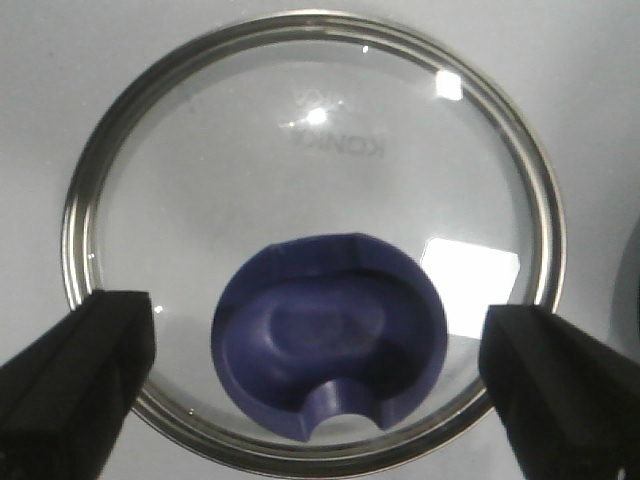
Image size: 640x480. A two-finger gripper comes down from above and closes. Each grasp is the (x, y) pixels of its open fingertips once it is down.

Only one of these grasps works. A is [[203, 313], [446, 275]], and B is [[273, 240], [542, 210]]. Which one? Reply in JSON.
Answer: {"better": "A", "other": "finger_hits_object"}

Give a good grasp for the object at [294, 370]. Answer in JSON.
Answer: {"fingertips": [[191, 316], [459, 281]]}

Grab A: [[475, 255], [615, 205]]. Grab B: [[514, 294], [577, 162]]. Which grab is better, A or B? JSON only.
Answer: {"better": "A", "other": "slips"}

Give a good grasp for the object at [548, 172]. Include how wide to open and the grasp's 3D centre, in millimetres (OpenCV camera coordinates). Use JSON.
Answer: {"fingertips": [[495, 193], [573, 159]], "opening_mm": 29, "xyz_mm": [76, -15, 176]}

